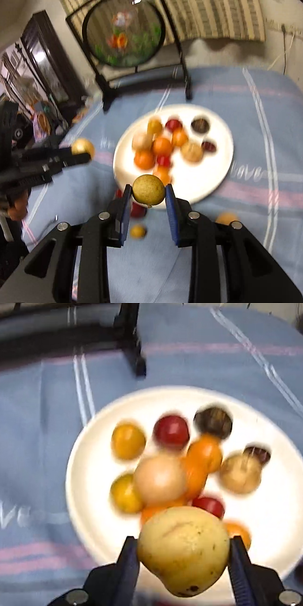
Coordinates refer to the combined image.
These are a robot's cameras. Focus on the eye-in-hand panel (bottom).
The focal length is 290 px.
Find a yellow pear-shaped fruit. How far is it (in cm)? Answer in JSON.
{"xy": [183, 553], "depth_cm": 10.1}
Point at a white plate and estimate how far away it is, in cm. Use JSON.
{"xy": [286, 472], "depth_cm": 32.2}
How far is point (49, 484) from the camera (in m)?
0.276
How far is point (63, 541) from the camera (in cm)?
24.3
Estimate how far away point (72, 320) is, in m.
0.486
